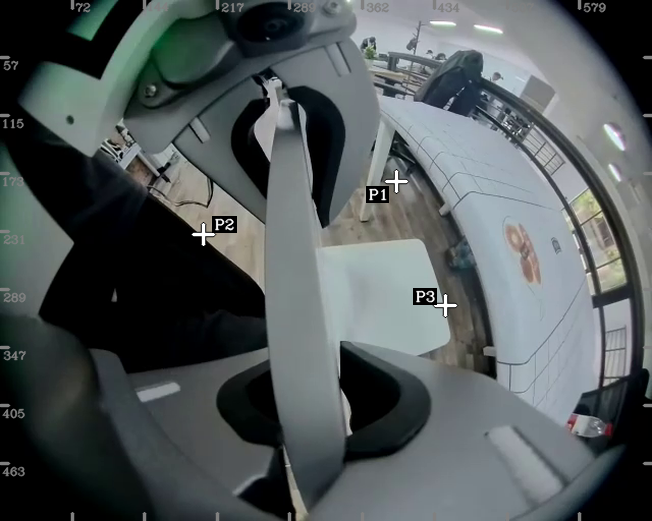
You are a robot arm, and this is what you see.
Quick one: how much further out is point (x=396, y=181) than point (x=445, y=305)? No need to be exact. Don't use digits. Thirty-six centimetres.
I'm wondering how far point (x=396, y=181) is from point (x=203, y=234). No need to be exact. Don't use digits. One hundred sixty-eight centimetres.
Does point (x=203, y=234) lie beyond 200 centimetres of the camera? No.
